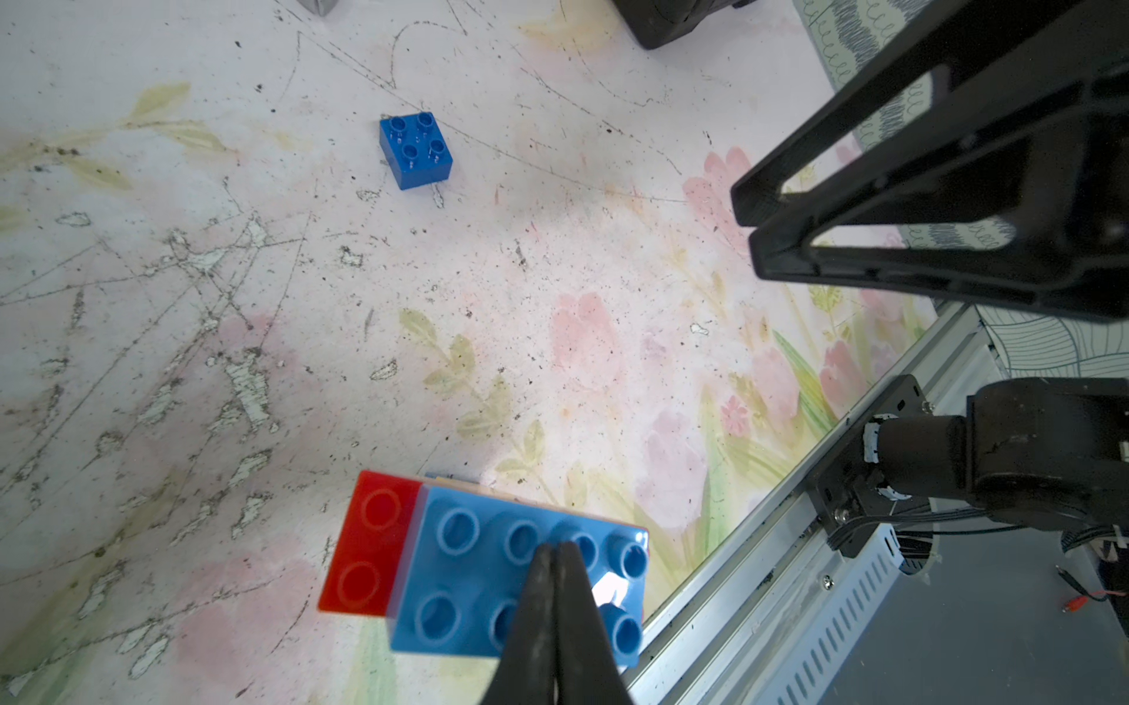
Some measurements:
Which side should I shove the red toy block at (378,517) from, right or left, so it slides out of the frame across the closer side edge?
right
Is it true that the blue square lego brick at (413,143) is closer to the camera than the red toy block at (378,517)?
no
